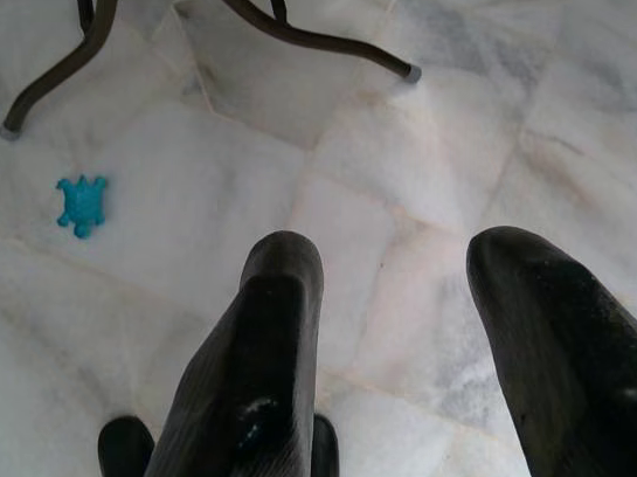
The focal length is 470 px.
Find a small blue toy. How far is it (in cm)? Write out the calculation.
Pixel: (81, 205)
Endpoints: (81, 175), (81, 239)
Size in pixels = 239 − 175 = 64 px
Actual size ≈ 9.3 cm
Depth = focal length × actual size / size in pixels = 470 × 9.3 / 64 = 68.3 cm
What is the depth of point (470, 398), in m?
0.65
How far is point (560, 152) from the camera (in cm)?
74.5
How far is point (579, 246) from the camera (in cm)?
71.0
